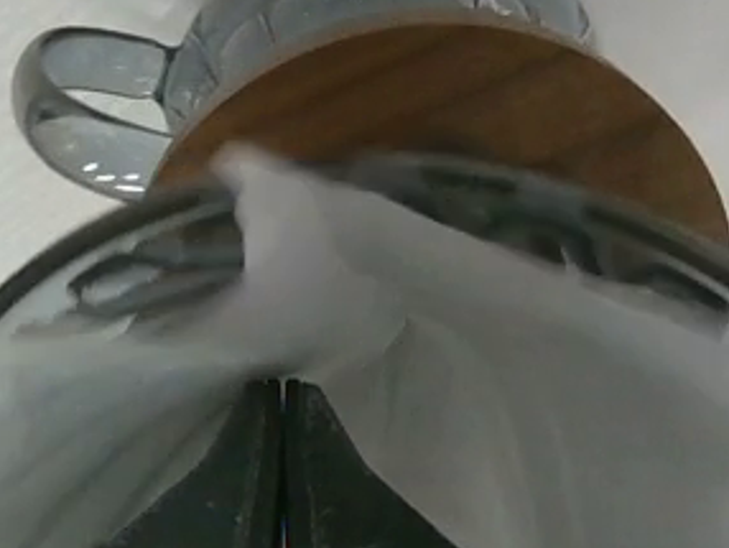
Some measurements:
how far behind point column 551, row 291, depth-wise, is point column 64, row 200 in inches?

Approx. 5.1in

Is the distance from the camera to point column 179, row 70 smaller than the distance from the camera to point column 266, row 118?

No

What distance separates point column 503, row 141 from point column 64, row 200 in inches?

Approx. 6.2in

